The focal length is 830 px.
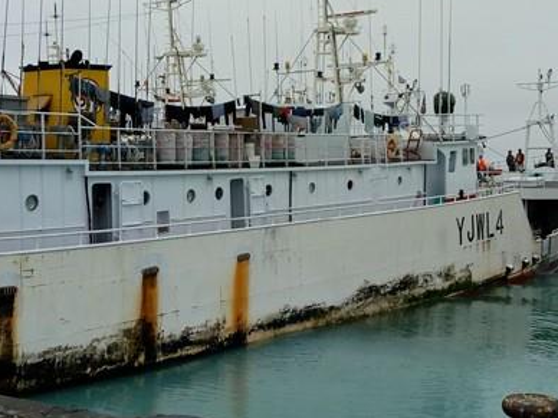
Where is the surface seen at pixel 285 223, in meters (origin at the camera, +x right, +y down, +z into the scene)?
(0.14, 0.32, 18.86)

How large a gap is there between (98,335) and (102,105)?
193 inches

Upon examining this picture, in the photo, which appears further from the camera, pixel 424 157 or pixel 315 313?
pixel 424 157

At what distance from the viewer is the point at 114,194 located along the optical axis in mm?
15879

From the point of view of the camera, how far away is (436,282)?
23.9 meters

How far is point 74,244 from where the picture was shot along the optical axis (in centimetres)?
1512

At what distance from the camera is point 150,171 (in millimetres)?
16227

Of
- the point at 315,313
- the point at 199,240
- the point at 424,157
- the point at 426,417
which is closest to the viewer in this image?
the point at 426,417

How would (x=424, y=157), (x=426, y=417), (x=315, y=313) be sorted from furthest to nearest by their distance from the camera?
1. (x=424, y=157)
2. (x=315, y=313)
3. (x=426, y=417)

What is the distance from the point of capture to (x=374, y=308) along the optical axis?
2138 cm

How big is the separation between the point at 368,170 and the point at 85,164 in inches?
390

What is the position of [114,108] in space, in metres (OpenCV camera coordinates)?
(-3.49, -2.14, 17.38)

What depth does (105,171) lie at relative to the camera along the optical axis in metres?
15.6

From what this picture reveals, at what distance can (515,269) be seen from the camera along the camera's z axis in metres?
28.9

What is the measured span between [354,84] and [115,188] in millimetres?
11694

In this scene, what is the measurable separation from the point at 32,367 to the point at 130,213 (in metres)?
3.85

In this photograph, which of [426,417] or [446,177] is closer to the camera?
[426,417]

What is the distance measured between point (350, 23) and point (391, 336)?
10.6 m

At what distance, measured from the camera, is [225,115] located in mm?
21606

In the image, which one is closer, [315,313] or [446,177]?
[315,313]

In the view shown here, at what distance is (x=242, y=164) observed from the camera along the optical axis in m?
18.8

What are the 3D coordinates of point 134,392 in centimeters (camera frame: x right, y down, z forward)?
(-245, 311, 1416)

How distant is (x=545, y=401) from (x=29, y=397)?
35.0 ft
